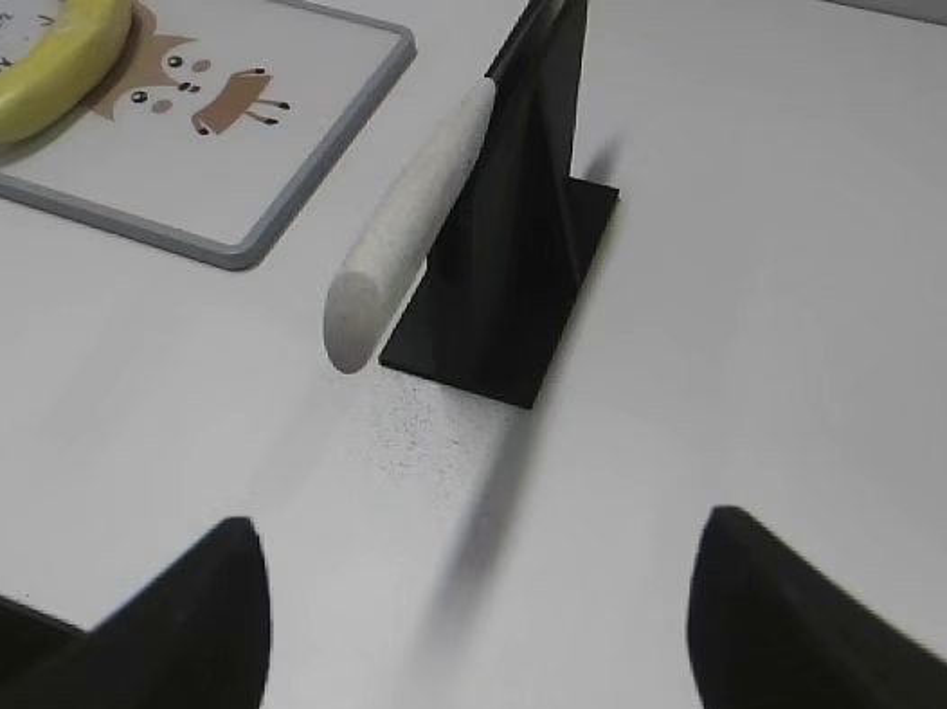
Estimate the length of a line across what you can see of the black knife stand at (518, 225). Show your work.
True span ≈ 16.9 cm
Opposite edges: (457, 386), (581, 62)
Span in pixels = √((581 - 457)² + (386 - 62)²) = 347 px
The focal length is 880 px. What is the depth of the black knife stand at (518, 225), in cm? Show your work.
Depth = focal length · true span / span in pixels = 880 · 16.9 / 347 = 42.9 cm
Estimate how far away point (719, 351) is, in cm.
42.7
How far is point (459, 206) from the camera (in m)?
0.325
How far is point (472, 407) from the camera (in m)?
0.409
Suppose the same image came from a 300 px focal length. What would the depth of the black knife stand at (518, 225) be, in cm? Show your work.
Depth = focal length · true span / span in pixels = 300 · 16.9 / 347 = 14.6 cm
